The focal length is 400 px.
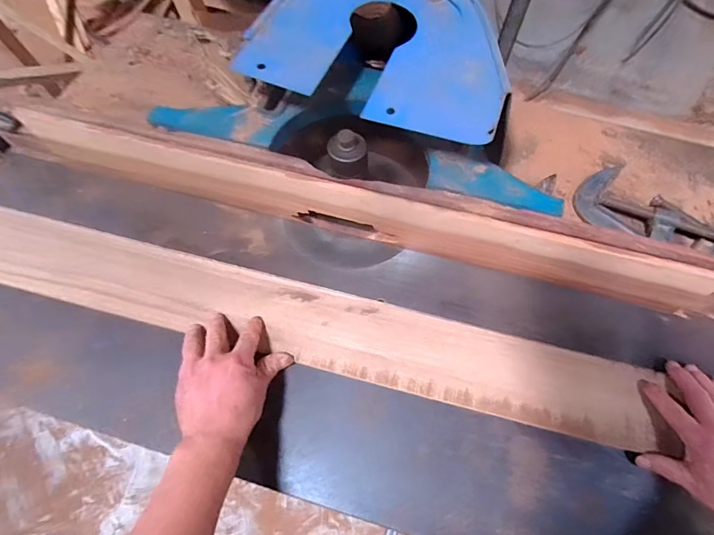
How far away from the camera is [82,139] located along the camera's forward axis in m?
0.576

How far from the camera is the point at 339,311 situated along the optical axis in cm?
51.7

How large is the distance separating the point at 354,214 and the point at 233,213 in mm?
195

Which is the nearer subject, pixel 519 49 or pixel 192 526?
pixel 192 526

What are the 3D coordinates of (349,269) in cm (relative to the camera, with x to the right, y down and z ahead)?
(-0.7, 0.3, 55.4)

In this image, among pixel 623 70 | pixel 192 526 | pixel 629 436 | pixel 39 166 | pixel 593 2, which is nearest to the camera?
pixel 192 526

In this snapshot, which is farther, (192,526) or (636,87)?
(636,87)

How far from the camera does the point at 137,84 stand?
2.370 ft

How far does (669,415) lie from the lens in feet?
1.360

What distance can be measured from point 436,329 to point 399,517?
210 mm

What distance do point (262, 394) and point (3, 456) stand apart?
124.0 cm

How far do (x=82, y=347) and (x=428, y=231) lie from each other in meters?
0.444

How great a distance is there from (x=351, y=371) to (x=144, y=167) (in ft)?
1.301

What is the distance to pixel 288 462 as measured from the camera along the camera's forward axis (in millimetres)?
455

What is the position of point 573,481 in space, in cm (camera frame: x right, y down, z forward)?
(24.6, 24.2, 42.8)

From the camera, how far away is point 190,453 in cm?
37.9

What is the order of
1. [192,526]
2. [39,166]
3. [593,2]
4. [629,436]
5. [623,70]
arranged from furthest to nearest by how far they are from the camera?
[623,70] > [593,2] > [39,166] > [629,436] > [192,526]

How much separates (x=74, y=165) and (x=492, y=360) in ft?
2.185

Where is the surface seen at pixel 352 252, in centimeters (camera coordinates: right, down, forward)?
(-0.3, -2.0, 56.4)

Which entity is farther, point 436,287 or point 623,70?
point 623,70

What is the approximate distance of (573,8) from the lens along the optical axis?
135.4 cm

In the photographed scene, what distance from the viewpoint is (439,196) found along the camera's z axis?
0.469 meters

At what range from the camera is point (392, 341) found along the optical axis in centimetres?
49.4
